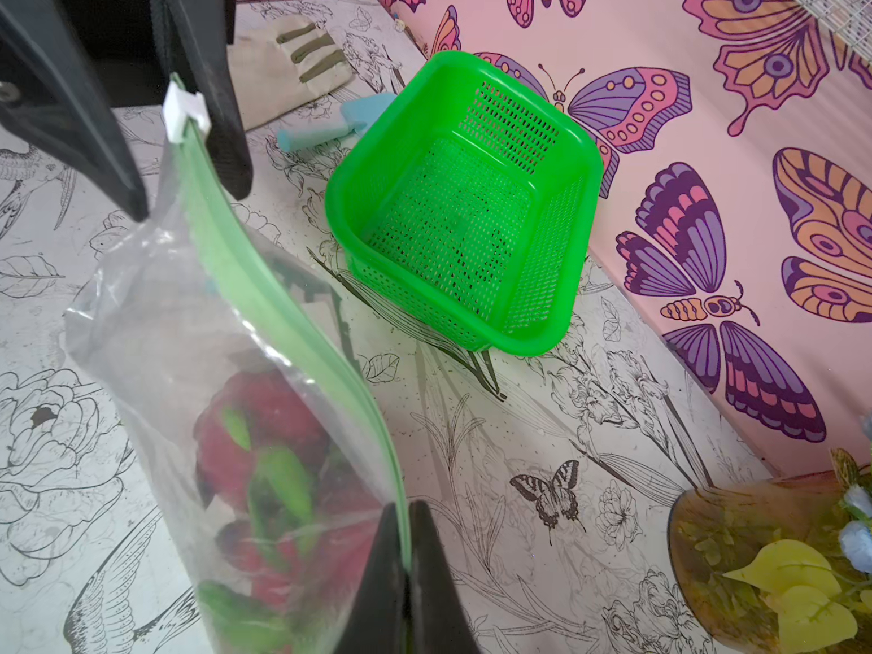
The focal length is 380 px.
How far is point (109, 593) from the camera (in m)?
0.268
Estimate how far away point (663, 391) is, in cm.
51.0
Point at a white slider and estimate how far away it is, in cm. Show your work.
Location: (183, 113)
Edge pixels: (162, 114), (206, 105)
Size in the image = sqrt((206 - 162)^2 + (114 - 105)^2) = 45 px
Real size ≈ 1.3 cm
Depth = focal length * real size / size in the image = 380 * 1.3 / 45 = 11.0 cm
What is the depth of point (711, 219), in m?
0.480
